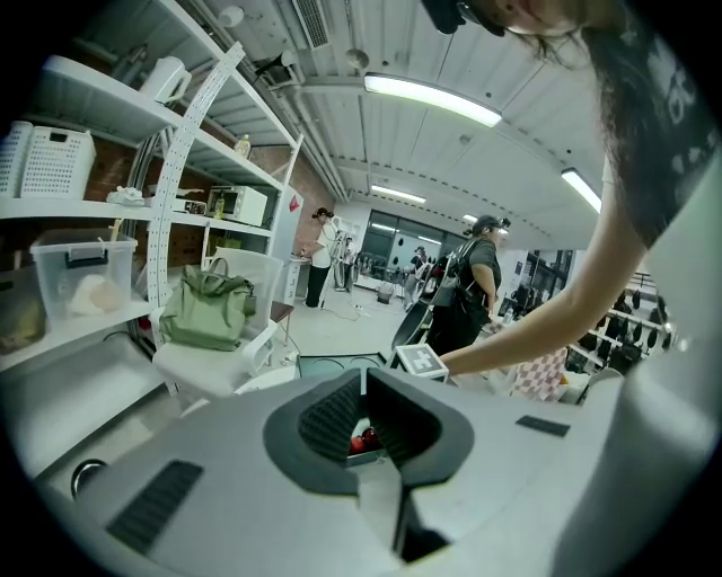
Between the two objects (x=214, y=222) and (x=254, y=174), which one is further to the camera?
(x=254, y=174)

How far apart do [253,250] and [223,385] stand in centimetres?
128.3

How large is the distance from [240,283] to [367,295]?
3.659 m

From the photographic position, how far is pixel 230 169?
36.27 inches

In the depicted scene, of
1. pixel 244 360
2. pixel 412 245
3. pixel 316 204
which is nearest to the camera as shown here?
pixel 244 360

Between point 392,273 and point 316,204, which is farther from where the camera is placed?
point 392,273

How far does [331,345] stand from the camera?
1.792 m

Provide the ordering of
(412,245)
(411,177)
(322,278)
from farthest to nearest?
(412,245) → (411,177) → (322,278)

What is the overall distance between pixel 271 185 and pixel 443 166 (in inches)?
106.81

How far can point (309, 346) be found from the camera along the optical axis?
1.648 metres

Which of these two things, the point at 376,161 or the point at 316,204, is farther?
the point at 316,204

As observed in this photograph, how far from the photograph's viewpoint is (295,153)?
1.242 m

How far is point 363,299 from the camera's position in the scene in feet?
12.966

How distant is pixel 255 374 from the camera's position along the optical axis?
0.589 metres

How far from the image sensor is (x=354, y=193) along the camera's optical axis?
422.8cm

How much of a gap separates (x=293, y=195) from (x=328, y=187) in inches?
102.26

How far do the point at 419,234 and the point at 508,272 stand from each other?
2894 mm

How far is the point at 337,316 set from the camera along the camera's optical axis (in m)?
2.615

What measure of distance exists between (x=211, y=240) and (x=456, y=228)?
4.947 meters

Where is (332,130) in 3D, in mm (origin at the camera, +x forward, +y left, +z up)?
(2110, 476, 2497)

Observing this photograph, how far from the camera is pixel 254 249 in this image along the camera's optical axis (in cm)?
141.9

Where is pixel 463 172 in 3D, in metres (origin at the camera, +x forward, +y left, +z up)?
(2.341, -1.727, 1.959)

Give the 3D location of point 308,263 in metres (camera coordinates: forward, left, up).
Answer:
(2.667, 0.869, 0.387)
